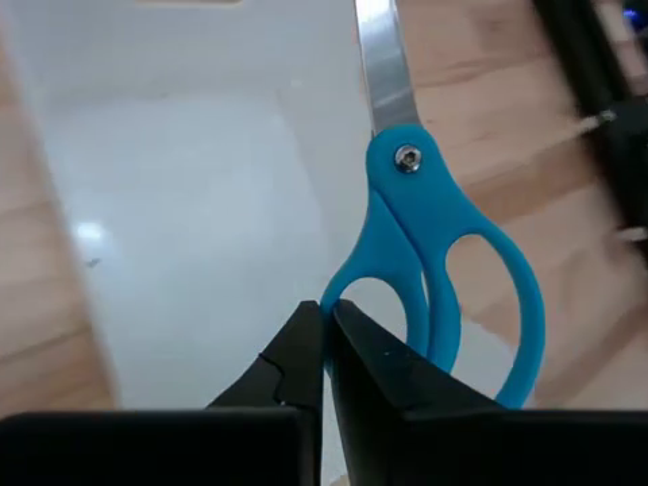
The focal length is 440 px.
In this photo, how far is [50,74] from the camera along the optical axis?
0.591 feet

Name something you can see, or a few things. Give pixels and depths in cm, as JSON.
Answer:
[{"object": "blades", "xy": [385, 68], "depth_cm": 10.8}]

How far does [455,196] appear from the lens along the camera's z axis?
109 millimetres

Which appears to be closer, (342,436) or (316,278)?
(342,436)

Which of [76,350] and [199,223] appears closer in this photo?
[76,350]

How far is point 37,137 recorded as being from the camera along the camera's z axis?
0.565 ft

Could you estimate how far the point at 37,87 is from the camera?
0.177m

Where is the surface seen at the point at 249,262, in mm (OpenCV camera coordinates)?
(-36, 9, 208)

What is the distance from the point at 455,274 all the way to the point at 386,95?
0.201 m

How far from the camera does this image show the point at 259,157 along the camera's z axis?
22.5 cm

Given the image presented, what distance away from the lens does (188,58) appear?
21.8 cm

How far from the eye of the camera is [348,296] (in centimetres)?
23.3

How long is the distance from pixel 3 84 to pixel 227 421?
0.664 ft

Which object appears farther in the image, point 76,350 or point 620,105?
point 620,105

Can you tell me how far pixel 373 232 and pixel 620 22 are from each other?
0.594 metres

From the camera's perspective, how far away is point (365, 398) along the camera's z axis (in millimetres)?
72

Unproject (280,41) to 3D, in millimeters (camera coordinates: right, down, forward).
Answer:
(-26, -118, 255)

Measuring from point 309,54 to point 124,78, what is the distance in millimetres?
115
